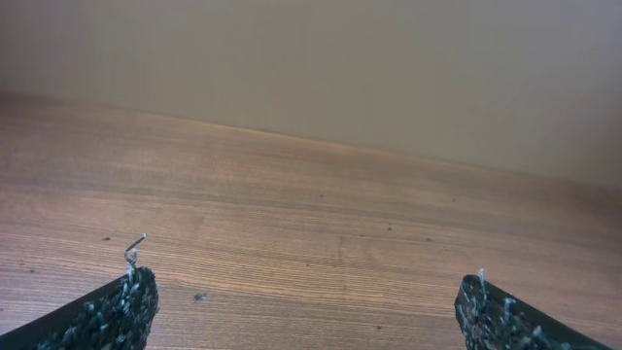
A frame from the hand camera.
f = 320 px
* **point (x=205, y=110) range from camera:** 598 mm.
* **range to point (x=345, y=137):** 631 mm.
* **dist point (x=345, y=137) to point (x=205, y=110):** 275 mm.
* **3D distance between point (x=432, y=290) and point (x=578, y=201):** 476 mm.
